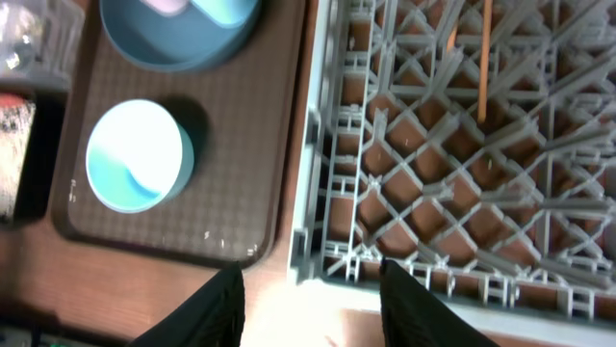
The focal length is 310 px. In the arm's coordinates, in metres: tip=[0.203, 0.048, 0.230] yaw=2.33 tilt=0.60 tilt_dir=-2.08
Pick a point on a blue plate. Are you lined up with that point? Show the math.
Blue plate: pixel (180, 42)
Going straight down, the gripper lands at: (349, 237)
Gap right in the picture ≈ -0.207 m
Gap up in the picture ≈ 0.234 m
Picture right, in the arm's axes = (cos(yaw), sin(yaw)) = (cos(2.33), sin(2.33)) = (-0.688, 0.725)
Picture up, in the arm's axes = (-sin(yaw), cos(yaw)) = (-0.725, -0.688)
Move = gap right × picture right + gap up × picture up = -0.207 × (-0.688, 0.725) + 0.234 × (-0.725, -0.688) = (-0.027, -0.311) m
Goal = tip + move = (0.203, 0.048) + (-0.027, -0.311) = (0.176, -0.263) m
Length of the move = √((-0.027)² + (-0.311)²) = 0.312 m
Lined up (within 0.02 m)? 0.312 ≥ 0.02, so no
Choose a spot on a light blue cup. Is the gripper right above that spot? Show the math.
Light blue cup: pixel (140, 154)
Going straight down, the gripper lands at: (349, 237)
Gap right in the picture ≈ -0.251 m
Gap up in the picture ≈ 0.092 m
Picture right, in the arm's axes = (cos(yaw), sin(yaw)) = (cos(2.33), sin(2.33)) = (-0.688, 0.725)
Picture up, in the arm's axes = (-sin(yaw), cos(yaw)) = (-0.725, -0.688)
Move = gap right × picture right + gap up × picture up = -0.251 × (-0.688, 0.725) + 0.092 × (-0.725, -0.688) = (0.106, -0.245) m
Goal = tip + move = (0.203, 0.048) + (0.106, -0.245) = (0.309, -0.197) m
Length of the move = √(0.106² + (-0.245)²) = 0.267 m
Lined up (within 0.02 m)? 0.267 ≥ 0.02, so no
